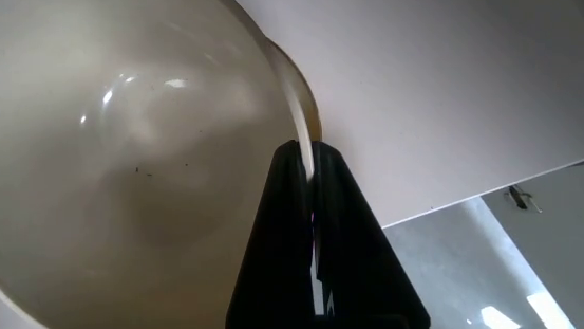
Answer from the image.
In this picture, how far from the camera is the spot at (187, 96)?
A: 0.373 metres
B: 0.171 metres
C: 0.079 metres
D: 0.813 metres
B
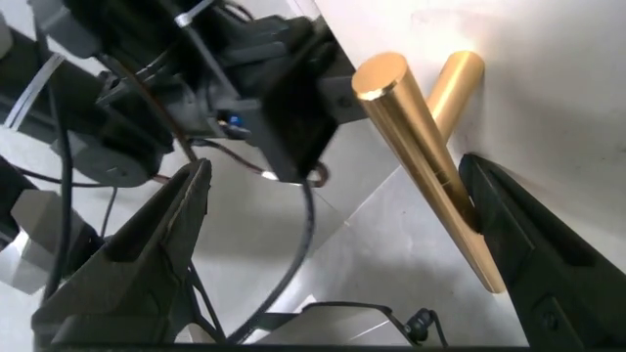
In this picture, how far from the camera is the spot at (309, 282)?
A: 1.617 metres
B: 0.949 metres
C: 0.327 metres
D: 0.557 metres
B
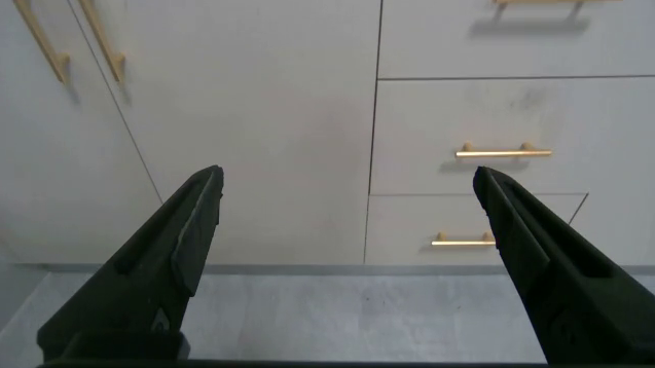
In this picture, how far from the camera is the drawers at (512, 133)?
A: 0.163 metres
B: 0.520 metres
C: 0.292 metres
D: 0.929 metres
B
